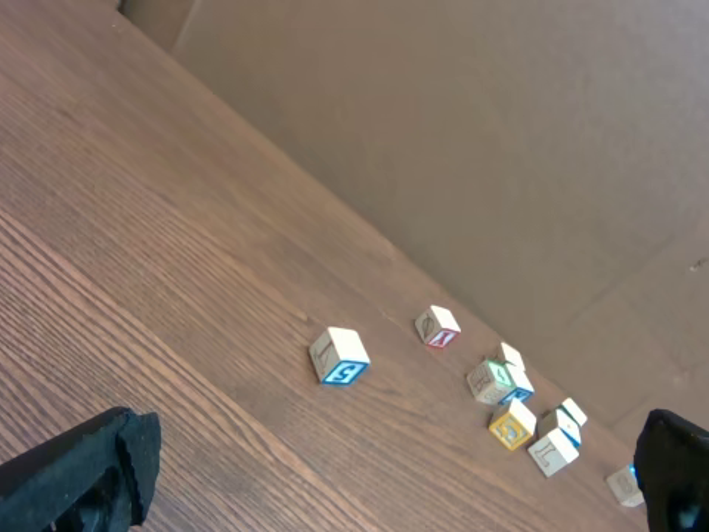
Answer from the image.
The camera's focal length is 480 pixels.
In this picture, the cream cube at [337, 352] is left of the gripper or right?
=> left
Say whether the smooth butterfly cube at [514, 420] is left of the gripper.
=> no
After going 0.18 metres forward, am I still short of the smooth butterfly cube at [514, 420]?
=> yes
What forward distance along the tool axis separates the fingertips from the cream cube at [337, 352]? (in m) Digits only.
=> 0.214
